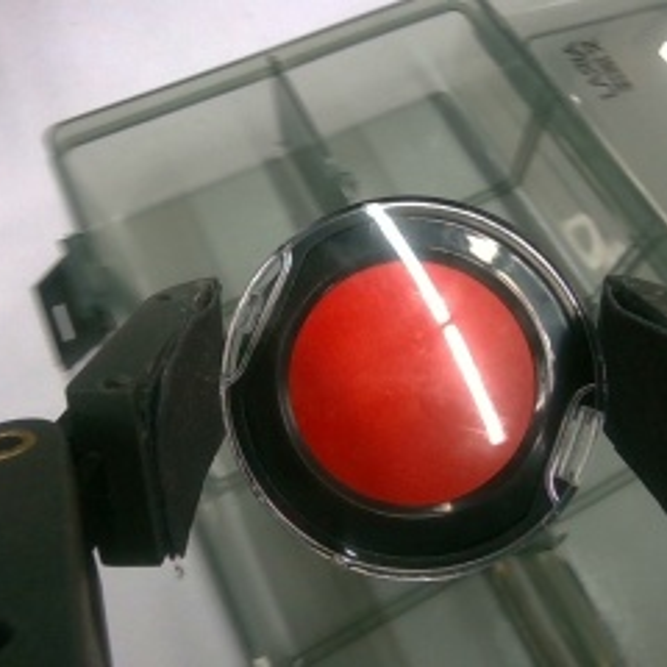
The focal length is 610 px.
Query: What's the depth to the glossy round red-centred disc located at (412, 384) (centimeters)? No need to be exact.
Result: ~9 cm
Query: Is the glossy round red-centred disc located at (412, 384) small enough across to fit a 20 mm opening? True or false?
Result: false
